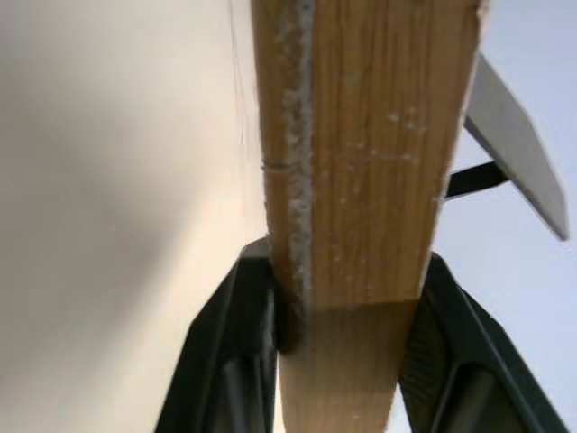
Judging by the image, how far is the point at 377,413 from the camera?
88mm

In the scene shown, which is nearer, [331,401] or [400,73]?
[400,73]

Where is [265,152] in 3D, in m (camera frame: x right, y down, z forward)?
(-0.003, -0.011, 0.058)

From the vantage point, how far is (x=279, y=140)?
5.6cm

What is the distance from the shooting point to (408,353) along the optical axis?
0.07 meters

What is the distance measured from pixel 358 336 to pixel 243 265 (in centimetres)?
2.7

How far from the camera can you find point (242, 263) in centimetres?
7.4

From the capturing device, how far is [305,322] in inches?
2.67

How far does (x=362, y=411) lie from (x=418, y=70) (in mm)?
77

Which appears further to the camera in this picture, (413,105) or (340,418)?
(340,418)

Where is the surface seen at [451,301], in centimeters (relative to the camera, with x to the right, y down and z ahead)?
(3.1, 1.6, 6.5)

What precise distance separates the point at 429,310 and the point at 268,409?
1.47 inches

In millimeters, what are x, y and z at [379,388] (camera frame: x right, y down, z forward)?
(22, 39, 80)

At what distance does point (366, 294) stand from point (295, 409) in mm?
43

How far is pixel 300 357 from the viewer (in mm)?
74

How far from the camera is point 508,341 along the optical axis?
0.06m

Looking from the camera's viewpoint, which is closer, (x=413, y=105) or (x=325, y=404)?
(x=413, y=105)

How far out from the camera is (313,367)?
0.08 meters

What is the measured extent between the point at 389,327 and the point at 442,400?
0.048ft

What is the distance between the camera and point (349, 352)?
0.07m
